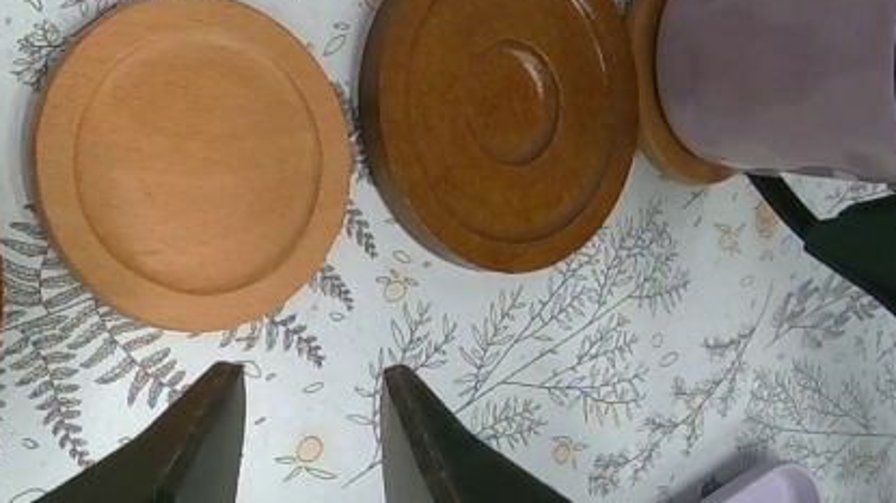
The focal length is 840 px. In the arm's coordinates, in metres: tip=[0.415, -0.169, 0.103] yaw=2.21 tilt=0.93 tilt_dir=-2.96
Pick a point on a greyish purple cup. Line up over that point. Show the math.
Greyish purple cup: pixel (810, 35)
Spot straight below the gripper: (151, 324)
Offset right in the image ≈ 0.179 m
Offset up in the image ≈ 0.083 m
Image right, in the arm's axes = (cos(yaw), sin(yaw)) = (cos(2.21), sin(2.21)) = (-0.597, 0.803)
Image up, in the arm's axes = (-sin(yaw), cos(yaw)) = (-0.803, -0.597)
Move = offset right × image right + offset up × image up = 0.179 × (-0.597, 0.803) + 0.083 × (-0.803, -0.597) = (-0.174, 0.094) m
Target = tip + move = (0.415, -0.169) + (-0.174, 0.094) = (0.241, -0.075) m
Distance to move = √((-0.174)² + 0.094²) = 0.198 m
Lined up already (within 0.02 m)? 0.198 ≥ 0.02, so no
